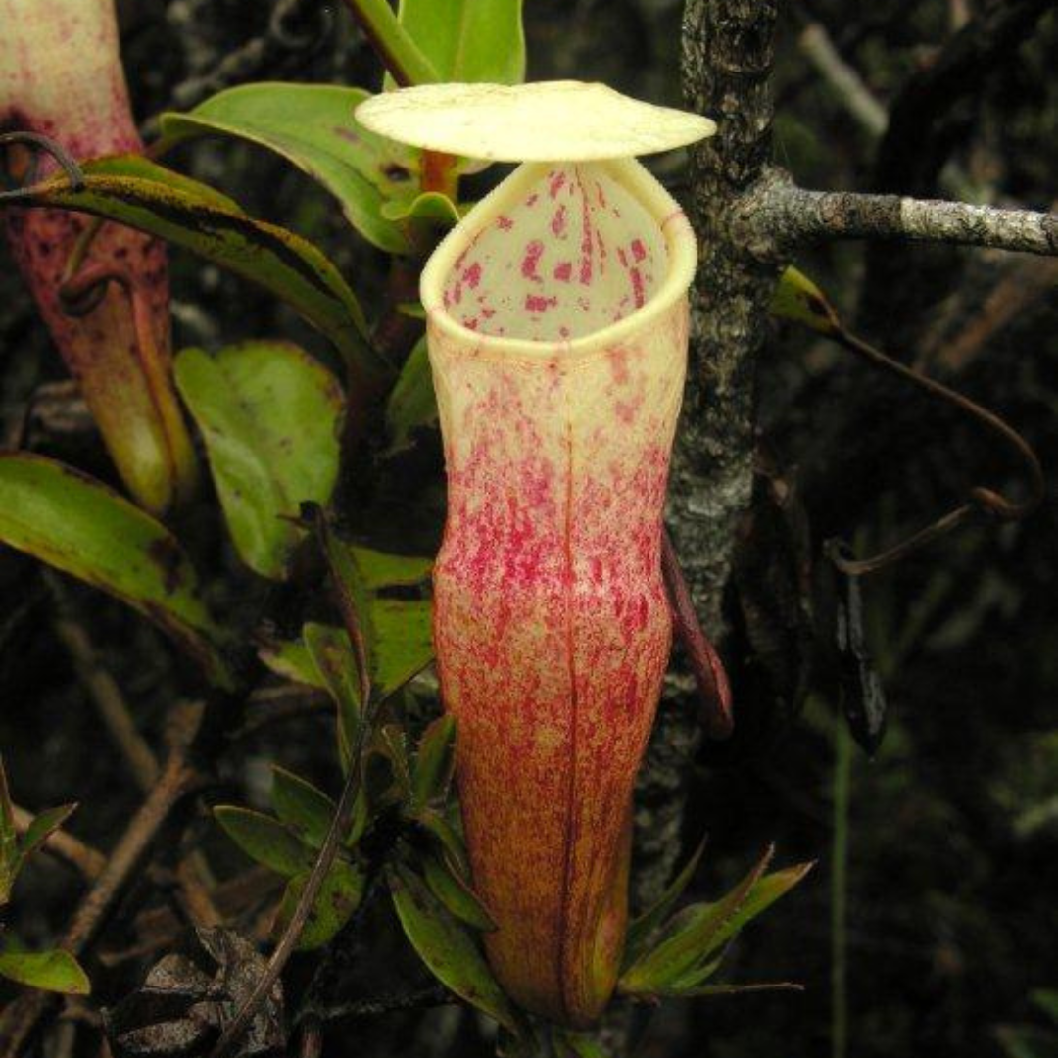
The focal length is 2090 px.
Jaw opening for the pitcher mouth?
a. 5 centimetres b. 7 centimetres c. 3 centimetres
a. 5 centimetres
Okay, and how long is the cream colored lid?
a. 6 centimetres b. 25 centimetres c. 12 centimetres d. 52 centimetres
a. 6 centimetres
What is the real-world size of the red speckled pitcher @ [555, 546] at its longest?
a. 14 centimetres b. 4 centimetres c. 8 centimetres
a. 14 centimetres
